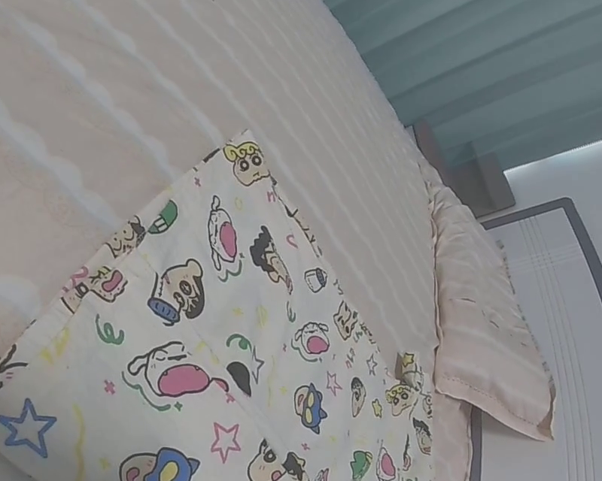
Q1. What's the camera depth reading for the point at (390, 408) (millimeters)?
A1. I'd estimate 487 millimeters.

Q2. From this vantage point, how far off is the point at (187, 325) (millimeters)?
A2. About 230 millimeters from the camera.

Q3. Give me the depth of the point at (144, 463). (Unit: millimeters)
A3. 167 millimeters, roughly.

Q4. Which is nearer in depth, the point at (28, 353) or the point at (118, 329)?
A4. The point at (28, 353), it seems.

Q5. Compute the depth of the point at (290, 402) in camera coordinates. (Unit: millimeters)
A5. Depth: 311 millimeters.

